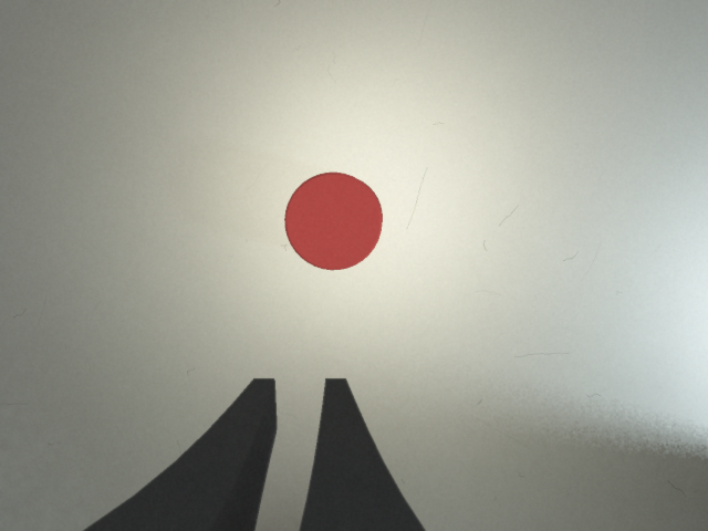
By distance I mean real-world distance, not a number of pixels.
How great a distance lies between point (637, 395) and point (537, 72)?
157 millimetres

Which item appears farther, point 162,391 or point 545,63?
point 162,391

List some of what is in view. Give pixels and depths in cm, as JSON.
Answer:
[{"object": "cylinder", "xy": [333, 220], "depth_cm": 24.6}]

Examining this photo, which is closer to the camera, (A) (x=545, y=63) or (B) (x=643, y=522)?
(A) (x=545, y=63)

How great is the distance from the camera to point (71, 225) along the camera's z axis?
0.296 metres

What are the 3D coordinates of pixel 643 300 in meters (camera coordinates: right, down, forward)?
(0.134, 0.016, 0.287)

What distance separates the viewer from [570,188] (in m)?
0.282

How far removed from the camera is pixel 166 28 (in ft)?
0.928

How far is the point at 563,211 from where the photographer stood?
28.4cm

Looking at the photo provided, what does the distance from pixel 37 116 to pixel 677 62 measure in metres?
0.293

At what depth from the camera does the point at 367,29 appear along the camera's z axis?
279mm

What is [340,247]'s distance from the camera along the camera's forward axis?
24.7cm

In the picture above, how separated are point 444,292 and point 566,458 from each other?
10.0 cm

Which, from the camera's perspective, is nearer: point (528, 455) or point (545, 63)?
point (545, 63)

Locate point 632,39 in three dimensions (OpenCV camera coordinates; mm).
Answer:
(123, -100, 273)

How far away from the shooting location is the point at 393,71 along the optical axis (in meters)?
0.280

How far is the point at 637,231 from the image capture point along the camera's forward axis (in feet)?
0.929

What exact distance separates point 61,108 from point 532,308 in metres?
0.240
